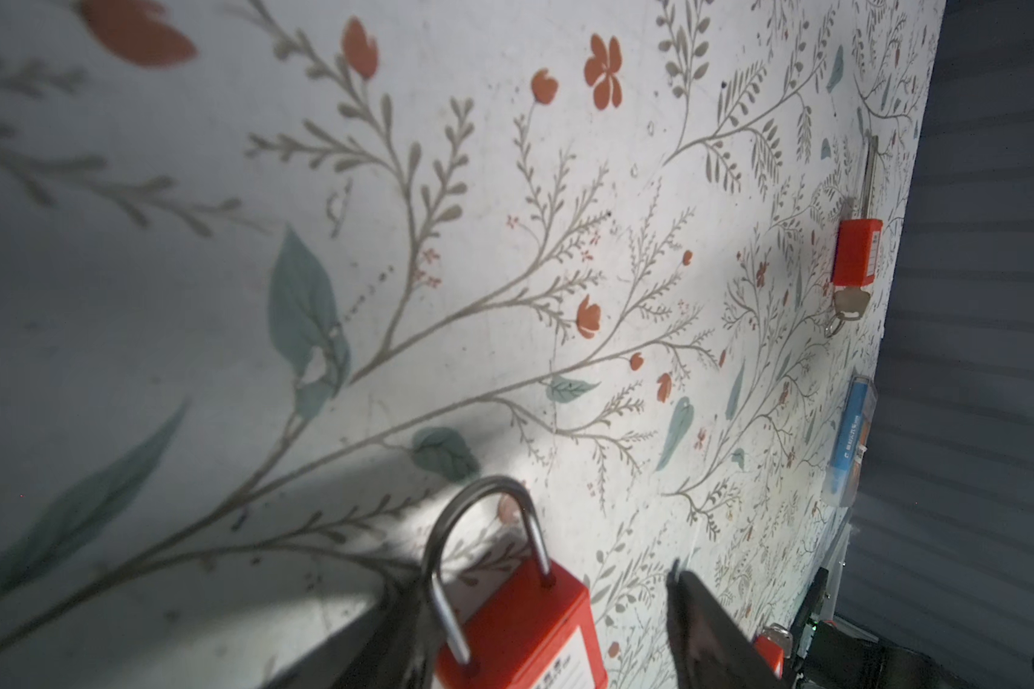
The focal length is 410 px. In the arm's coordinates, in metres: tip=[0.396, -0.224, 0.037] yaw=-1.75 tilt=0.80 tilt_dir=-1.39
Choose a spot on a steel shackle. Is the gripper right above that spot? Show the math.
Steel shackle: at (475, 533)
Spot straight below the gripper: (491, 553)
Gap right in the image ~ -0.005 m
Gap up in the image ~ 0.007 m
Image right, in the arm's axes = (cos(yaw), sin(yaw)) = (cos(-1.75), sin(-1.75)) = (-0.178, -0.984)
Image up, in the arm's axes = (-sin(yaw), cos(yaw)) = (0.984, -0.178)
Move = gap right * image right + gap up * image up = -0.005 * (-0.178, -0.984) + 0.007 * (0.984, -0.178) = (0.008, 0.004) m
Goal = tip + move = (0.396, -0.224) + (0.008, 0.004) = (0.404, -0.220) m
Length of the move = sqrt(0.008**2 + 0.004**2) = 0.009 m
Lined up (within 0.02 m)? 0.009 < 0.02, so yes
